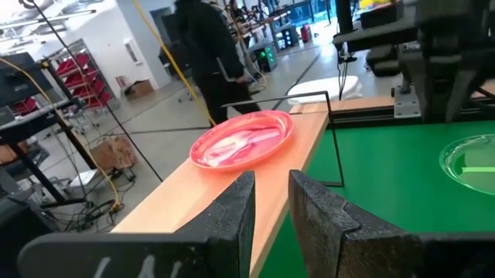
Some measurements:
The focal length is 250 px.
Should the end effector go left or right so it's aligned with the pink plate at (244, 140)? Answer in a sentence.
To line up with the pink plate at (244, 140), the gripper must shift left.
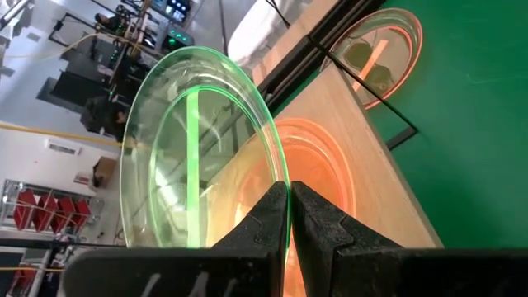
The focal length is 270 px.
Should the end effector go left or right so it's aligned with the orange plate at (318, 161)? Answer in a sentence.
To line up with the orange plate at (318, 161), the gripper must shift right.
